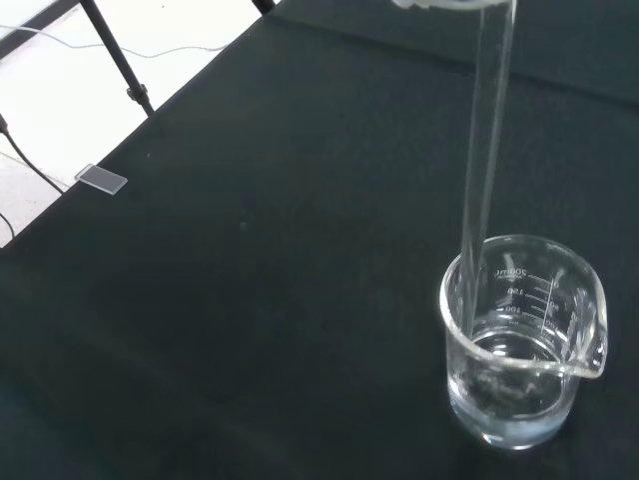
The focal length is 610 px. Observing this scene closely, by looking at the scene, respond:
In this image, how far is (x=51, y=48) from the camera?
1.963 meters

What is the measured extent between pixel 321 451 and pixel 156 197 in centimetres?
24.4

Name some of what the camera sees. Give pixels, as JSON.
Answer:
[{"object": "clear glass rod", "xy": [487, 151]}]

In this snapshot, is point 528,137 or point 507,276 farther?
point 528,137

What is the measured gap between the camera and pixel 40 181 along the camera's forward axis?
1.589 metres

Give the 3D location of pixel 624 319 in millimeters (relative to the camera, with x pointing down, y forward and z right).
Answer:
(45, 349, 171)

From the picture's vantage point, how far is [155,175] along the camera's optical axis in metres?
0.492

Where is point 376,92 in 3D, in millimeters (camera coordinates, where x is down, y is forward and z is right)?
(-125, 513, 46)

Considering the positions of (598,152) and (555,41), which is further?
(555,41)

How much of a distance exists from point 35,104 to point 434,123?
1626 millimetres

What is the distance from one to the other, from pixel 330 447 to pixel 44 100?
5.743 ft

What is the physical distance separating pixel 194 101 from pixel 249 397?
0.296m

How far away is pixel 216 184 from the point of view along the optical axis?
18.64 inches

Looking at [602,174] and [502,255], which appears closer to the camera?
[502,255]

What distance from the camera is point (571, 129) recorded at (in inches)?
17.68

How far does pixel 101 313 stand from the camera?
41.1cm

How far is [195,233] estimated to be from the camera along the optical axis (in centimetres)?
44.4

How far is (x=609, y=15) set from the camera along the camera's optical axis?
20.81 inches
